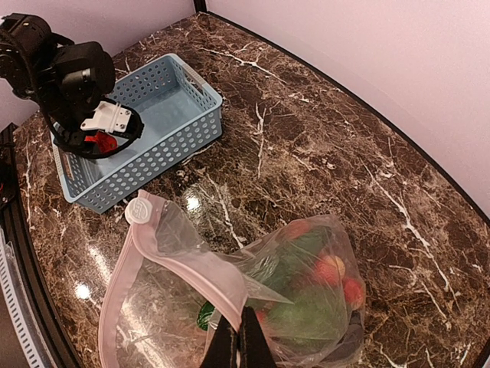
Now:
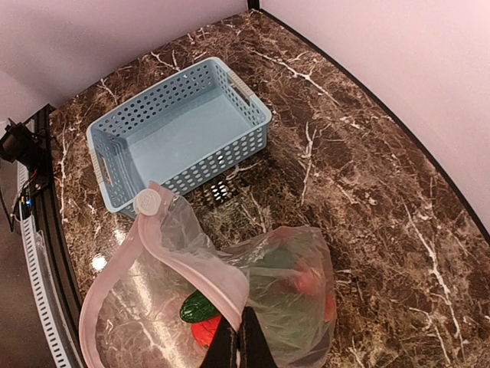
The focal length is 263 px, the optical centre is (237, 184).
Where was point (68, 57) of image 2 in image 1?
hidden
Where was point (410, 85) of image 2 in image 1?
[353, 54]
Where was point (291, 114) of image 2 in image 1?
[240, 98]
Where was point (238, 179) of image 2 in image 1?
[193, 163]
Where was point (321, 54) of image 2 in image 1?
[266, 42]
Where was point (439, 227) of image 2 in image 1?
[404, 183]
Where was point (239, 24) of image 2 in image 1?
[187, 27]
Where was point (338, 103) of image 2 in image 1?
[285, 83]
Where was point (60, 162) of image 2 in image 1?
[25, 173]
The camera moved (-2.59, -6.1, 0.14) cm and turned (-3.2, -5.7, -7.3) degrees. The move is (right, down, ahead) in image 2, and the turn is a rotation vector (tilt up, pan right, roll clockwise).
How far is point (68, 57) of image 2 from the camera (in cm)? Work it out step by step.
In image 1: hidden, so can't triangulate
Depth ≈ 55.7 cm
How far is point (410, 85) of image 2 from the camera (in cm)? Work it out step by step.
In image 1: (353, 54)
Lens distortion: too large to triangulate
Depth ≈ 41.0 cm
